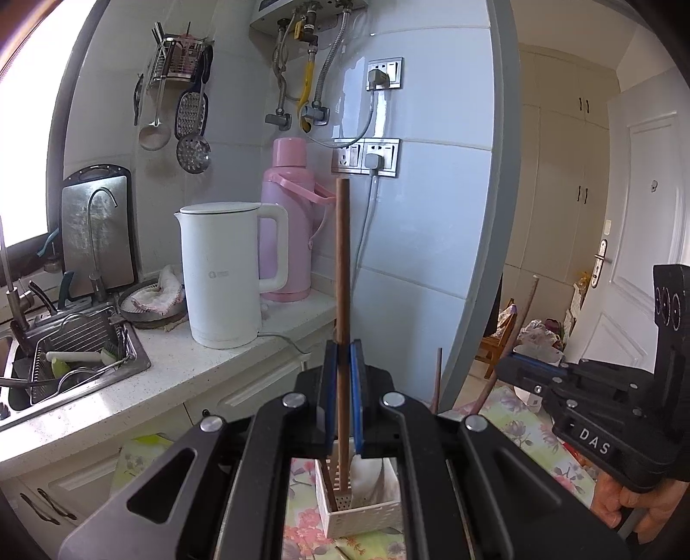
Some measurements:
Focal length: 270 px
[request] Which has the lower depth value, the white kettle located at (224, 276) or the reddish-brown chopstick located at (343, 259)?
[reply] I'd say the reddish-brown chopstick.
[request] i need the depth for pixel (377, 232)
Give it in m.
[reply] Somewhere near 0.591 m.
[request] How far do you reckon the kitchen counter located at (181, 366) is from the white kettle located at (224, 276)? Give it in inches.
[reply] Roughly 6.9 in in a straight line.
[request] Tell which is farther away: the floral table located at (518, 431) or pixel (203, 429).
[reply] It would be the floral table located at (518, 431).
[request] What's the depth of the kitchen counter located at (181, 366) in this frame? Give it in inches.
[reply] Looks like 14.8 in.
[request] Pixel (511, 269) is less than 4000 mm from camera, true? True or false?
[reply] true
